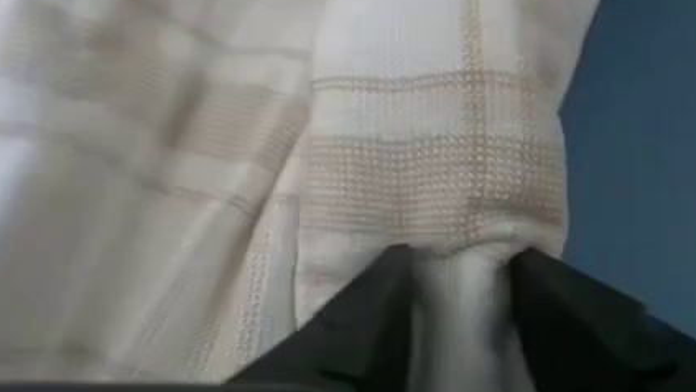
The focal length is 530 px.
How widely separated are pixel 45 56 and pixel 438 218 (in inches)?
4.32

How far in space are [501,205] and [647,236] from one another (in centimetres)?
6.0

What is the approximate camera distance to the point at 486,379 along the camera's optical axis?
9.6cm

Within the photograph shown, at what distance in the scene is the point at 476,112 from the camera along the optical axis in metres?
0.107

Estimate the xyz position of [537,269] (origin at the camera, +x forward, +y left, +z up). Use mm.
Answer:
(89, -33, -13)

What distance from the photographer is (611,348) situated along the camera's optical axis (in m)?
0.061

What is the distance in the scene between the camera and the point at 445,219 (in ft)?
0.338

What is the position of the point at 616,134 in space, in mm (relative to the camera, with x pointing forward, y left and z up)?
(141, -75, 17)

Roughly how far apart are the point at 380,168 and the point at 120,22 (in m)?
0.085

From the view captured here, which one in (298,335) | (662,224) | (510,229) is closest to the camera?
(298,335)

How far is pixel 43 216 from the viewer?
13.4cm

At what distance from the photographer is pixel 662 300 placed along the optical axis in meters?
0.128

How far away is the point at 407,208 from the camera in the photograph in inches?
4.29

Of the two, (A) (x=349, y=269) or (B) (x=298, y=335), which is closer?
(B) (x=298, y=335)

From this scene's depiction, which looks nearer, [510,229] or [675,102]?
[510,229]

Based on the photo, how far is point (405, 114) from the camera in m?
0.113

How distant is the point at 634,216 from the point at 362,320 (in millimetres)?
97

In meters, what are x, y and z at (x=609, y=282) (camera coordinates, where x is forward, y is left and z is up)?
(0.129, -0.067, -0.022)

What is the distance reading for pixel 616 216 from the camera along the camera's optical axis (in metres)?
0.134

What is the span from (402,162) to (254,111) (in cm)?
5.1

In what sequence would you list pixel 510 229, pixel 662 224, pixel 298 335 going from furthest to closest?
pixel 662 224
pixel 510 229
pixel 298 335

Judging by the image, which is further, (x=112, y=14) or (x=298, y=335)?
(x=112, y=14)

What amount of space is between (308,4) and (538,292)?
0.105 metres
